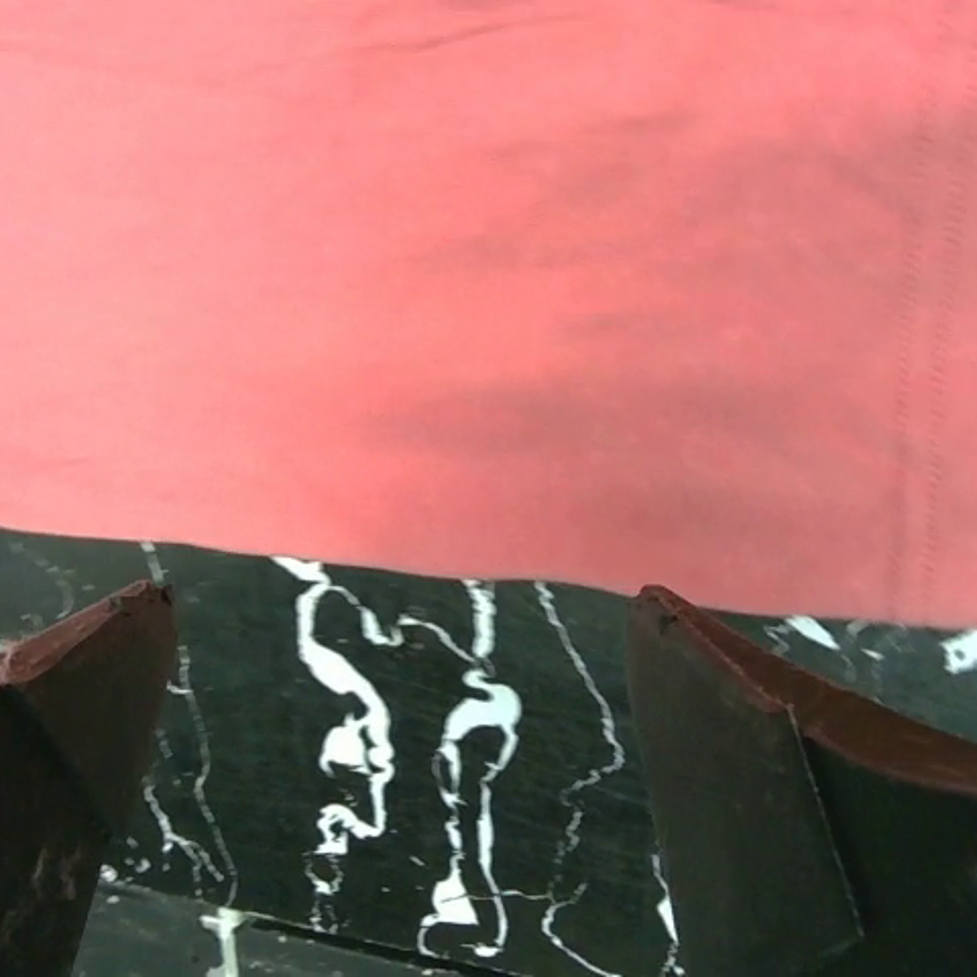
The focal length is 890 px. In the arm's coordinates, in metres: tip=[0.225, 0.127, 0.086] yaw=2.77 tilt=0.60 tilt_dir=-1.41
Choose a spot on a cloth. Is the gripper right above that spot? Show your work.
Cloth: at (601, 294)
Where the gripper would land: (505, 466)
Error right in the image: about 0.021 m
Error up in the image: about 0.043 m
Image right, in the arm's axes = (cos(yaw), sin(yaw)) = (cos(2.77), sin(2.77)) = (-0.932, 0.363)
Image up, in the arm's axes = (-sin(yaw), cos(yaw)) = (-0.363, -0.932)
Move = error right * image right + error up * image up = 0.021 * (-0.932, 0.363) + 0.043 * (-0.363, -0.932) = (-0.035, -0.032) m
New position = tip + move = (0.225, 0.127) + (-0.035, -0.032) = (0.190, 0.095) m
Distance to move = sqrt((-0.035)^2 + (-0.032)^2) = 0.047 m
Lined up (within 0.02 m)? 0.047 >= 0.02, so no
